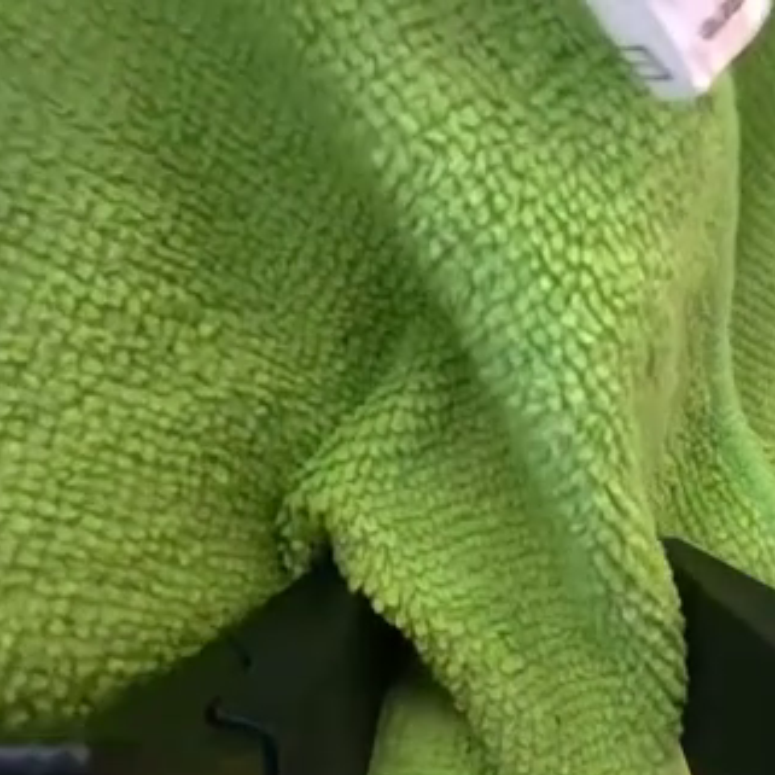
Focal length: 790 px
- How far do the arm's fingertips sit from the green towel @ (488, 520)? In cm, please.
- Distance is 2.3 cm.
